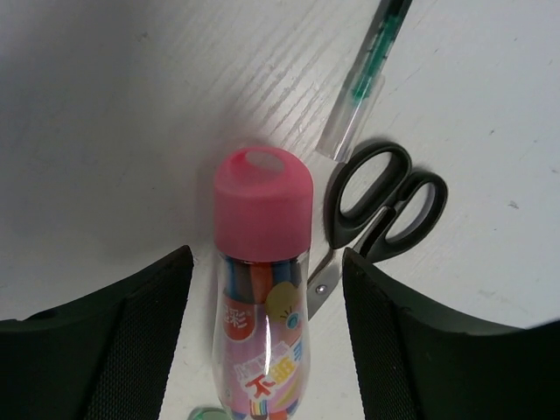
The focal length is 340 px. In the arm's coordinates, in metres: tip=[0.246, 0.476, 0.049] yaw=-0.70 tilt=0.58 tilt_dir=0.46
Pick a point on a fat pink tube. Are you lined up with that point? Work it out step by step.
Fat pink tube: at (262, 341)
Going straight down, the gripper lands at: (265, 253)
Offset right in the picture ~ -0.005 m
Offset up in the picture ~ -0.037 m
Picture right, in the arm's axes = (cos(yaw), sin(yaw)) = (cos(-0.70), sin(-0.70)) = (0.765, -0.644)
Picture up, in the arm's axes = (-sin(yaw), cos(yaw)) = (0.644, 0.765)
Move = offset right * picture right + offset up * picture up = -0.005 * (0.765, -0.644) + (-0.037) * (0.644, 0.765) = (-0.028, -0.025) m
Goal = tip + move = (0.246, 0.476) + (-0.028, -0.025) = (0.218, 0.451) m
Length of the move = sqrt((-0.028)**2 + (-0.025)**2) = 0.038 m
Lined up (within 0.02 m)? 0.038 >= 0.02, so no
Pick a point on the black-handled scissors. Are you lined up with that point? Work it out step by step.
Black-handled scissors: at (385, 206)
Going straight down, the gripper lands at: (265, 253)
Offset right in the picture ~ 0.069 m
Offset up in the picture ~ 0.008 m
Picture right, in the arm's axes = (cos(yaw), sin(yaw)) = (cos(-0.70), sin(-0.70)) = (0.765, -0.644)
Picture up, in the arm's axes = (-sin(yaw), cos(yaw)) = (0.644, 0.765)
Move = offset right * picture right + offset up * picture up = 0.069 * (0.765, -0.644) + 0.008 * (0.644, 0.765) = (0.058, -0.038) m
Goal = tip + move = (0.246, 0.476) + (0.058, -0.038) = (0.304, 0.438) m
Length of the move = sqrt(0.058**2 + (-0.038)**2) = 0.069 m
Lined up (within 0.02 m)? 0.069 >= 0.02, so no
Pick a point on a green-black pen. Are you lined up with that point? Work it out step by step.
Green-black pen: at (365, 79)
Going straight down, the gripper lands at: (265, 253)
Offset right in the picture ~ 0.050 m
Offset up in the picture ~ 0.071 m
Picture right, in the arm's axes = (cos(yaw), sin(yaw)) = (cos(-0.70), sin(-0.70)) = (0.765, -0.644)
Picture up, in the arm's axes = (-sin(yaw), cos(yaw)) = (0.644, 0.765)
Move = offset right * picture right + offset up * picture up = 0.050 * (0.765, -0.644) + 0.071 * (0.644, 0.765) = (0.084, 0.022) m
Goal = tip + move = (0.246, 0.476) + (0.084, 0.022) = (0.330, 0.498) m
Length of the move = sqrt(0.084**2 + 0.022**2) = 0.087 m
Lined up (within 0.02 m)? 0.087 >= 0.02, so no
